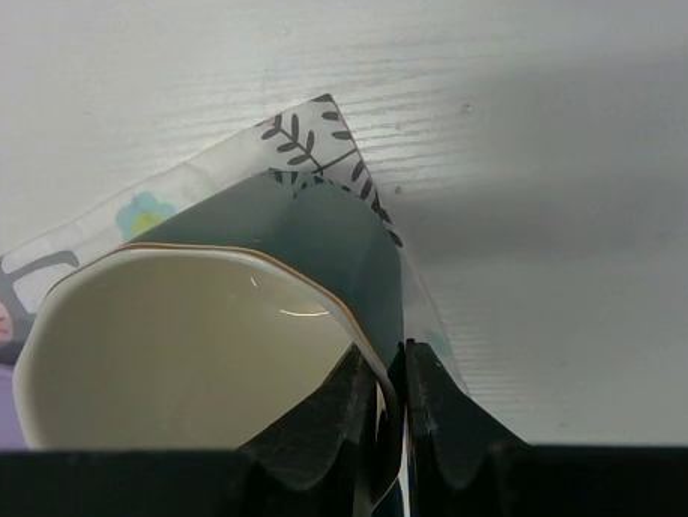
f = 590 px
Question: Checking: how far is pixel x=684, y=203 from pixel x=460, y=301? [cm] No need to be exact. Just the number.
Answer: 9

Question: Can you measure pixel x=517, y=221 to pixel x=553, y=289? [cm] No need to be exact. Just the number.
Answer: 3

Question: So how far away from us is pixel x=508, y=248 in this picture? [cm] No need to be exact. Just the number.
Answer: 22

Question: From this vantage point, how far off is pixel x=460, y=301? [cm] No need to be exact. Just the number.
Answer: 23

